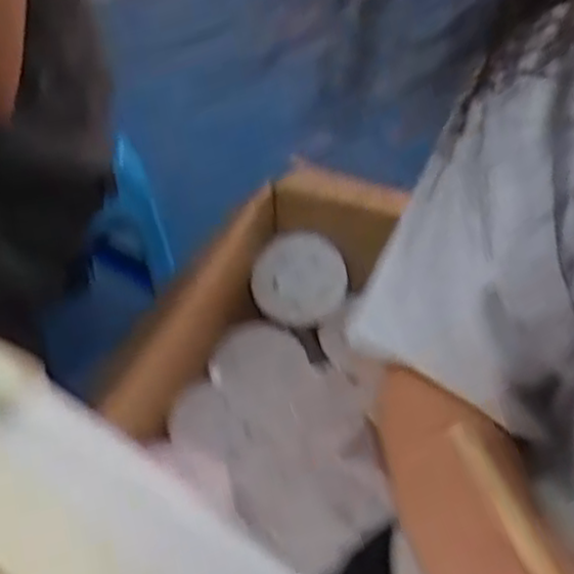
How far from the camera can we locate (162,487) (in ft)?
1.34

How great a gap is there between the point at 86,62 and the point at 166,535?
682 mm

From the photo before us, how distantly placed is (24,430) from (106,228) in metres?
0.73

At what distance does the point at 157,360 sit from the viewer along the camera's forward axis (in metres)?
0.93

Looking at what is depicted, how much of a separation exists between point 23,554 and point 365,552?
0.29 meters

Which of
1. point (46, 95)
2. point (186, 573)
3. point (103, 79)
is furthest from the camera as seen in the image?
point (103, 79)

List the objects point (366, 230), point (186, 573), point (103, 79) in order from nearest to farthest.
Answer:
point (186, 573) → point (103, 79) → point (366, 230)

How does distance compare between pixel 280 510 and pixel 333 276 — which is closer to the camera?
pixel 280 510

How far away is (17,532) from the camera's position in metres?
0.40

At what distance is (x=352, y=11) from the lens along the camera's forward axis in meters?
1.85

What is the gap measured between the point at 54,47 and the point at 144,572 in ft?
2.09

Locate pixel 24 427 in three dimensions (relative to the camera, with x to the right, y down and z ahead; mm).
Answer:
(-150, 80, 439)

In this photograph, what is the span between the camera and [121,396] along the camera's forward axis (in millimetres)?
914

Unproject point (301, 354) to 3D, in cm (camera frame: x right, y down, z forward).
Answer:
(1.9, 8.8, 100.2)

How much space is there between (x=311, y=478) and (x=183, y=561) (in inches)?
23.20

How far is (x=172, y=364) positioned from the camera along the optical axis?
0.95m

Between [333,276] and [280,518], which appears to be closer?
[280,518]

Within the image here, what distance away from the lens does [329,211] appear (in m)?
1.03

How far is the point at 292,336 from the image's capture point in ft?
3.36

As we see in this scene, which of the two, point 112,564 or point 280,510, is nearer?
point 112,564

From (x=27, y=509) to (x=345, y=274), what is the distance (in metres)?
0.70

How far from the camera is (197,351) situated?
3.205 feet

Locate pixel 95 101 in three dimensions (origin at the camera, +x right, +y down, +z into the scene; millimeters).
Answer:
(-245, -237, 980)
